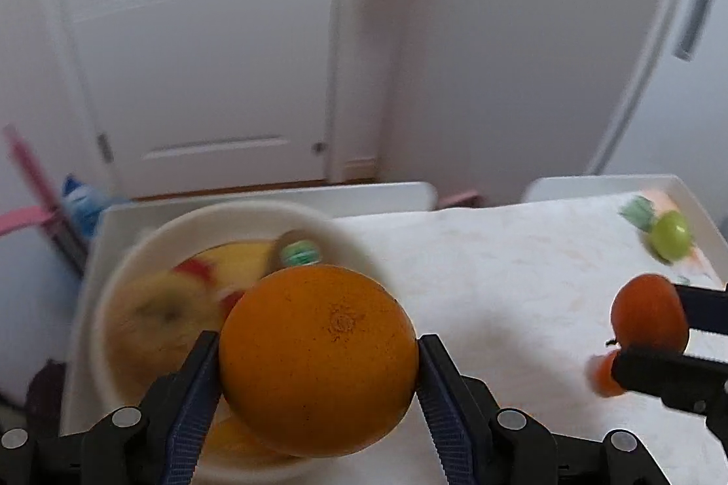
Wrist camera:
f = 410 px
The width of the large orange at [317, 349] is 2 inches.
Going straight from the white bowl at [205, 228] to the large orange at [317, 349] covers 8 inches.
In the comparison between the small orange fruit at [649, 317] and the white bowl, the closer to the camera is the small orange fruit.
